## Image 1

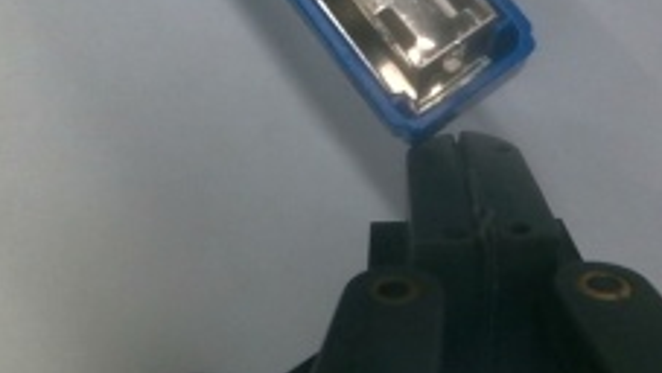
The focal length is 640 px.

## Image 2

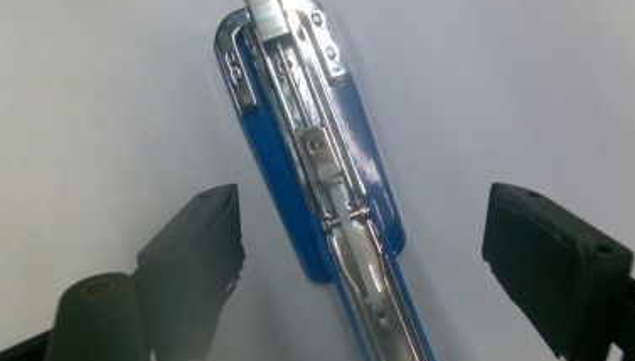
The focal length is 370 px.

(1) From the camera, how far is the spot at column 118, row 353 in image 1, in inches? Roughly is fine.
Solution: 5 inches
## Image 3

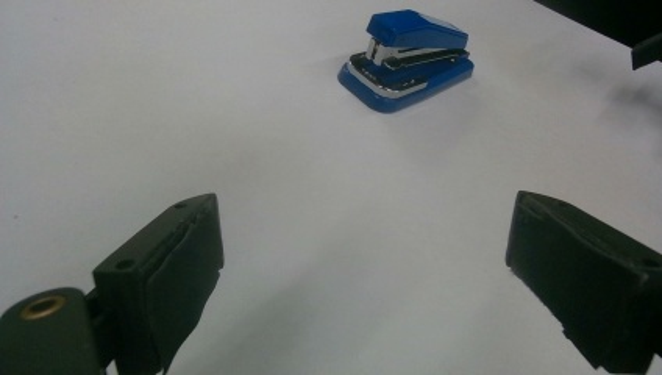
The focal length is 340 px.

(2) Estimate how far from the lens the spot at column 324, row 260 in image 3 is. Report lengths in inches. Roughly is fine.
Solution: 6 inches
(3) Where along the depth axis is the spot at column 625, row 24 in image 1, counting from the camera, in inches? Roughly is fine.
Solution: 5 inches
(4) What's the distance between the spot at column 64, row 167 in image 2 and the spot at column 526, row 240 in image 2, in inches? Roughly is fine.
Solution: 8 inches
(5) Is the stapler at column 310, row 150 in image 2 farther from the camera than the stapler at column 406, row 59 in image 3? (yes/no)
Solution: no
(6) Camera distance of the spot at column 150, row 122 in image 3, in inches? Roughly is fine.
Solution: 8 inches
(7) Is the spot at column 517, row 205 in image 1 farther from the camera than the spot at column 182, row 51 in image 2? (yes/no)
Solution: no
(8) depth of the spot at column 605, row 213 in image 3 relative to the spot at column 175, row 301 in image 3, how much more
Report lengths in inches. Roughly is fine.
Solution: 6 inches
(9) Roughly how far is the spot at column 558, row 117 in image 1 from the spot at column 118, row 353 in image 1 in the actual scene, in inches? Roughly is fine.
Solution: 4 inches
